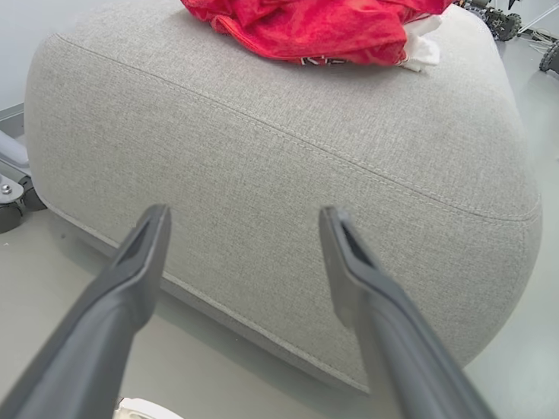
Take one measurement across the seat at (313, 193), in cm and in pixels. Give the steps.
Actual size: about 52.0 cm
Edge pixels: (32, 177), (540, 206)
Size in the image = sqrt((540 - 32)^2 + (206 - 177)^2) = 509 px
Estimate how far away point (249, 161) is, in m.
0.31
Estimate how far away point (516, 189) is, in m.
0.29
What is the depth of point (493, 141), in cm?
32.3
